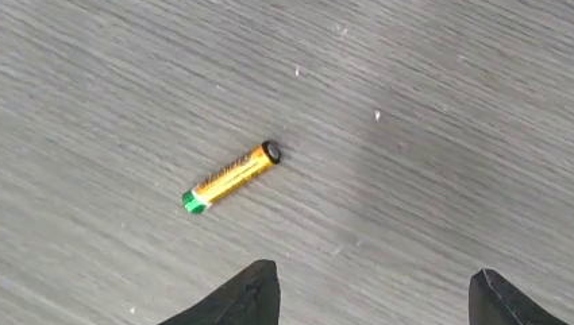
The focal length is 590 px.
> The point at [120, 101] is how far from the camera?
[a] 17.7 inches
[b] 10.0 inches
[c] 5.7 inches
[b] 10.0 inches
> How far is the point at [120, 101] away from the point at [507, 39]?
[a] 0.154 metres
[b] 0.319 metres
[a] 0.154 metres
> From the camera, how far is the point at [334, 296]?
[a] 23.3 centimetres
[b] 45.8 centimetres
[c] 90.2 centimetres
[a] 23.3 centimetres
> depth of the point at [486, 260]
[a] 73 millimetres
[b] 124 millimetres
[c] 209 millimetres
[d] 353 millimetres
[c] 209 millimetres
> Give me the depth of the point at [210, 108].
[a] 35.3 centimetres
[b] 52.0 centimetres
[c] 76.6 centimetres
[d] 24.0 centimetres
[d] 24.0 centimetres
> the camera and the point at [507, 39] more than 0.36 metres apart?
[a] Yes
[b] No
[b] No
